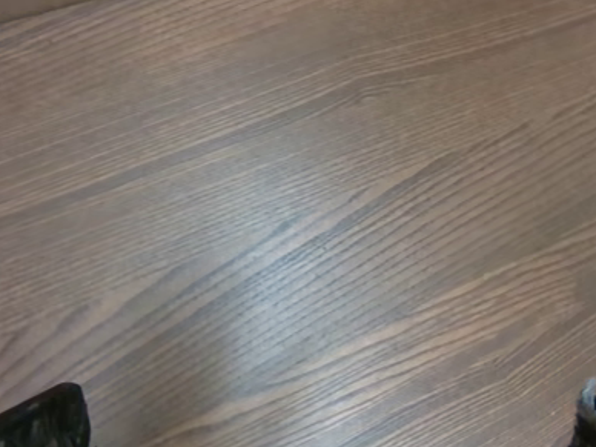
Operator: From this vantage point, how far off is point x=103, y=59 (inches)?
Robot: 18.1in from the camera.
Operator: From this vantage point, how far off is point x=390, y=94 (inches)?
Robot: 19.3in from the camera.
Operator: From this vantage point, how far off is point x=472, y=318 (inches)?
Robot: 17.7in from the camera.
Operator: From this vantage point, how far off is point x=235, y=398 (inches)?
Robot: 16.1in from the camera.
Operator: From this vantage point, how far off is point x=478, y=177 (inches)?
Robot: 18.9in from the camera.
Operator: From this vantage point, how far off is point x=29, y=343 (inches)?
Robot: 15.8in from the camera.
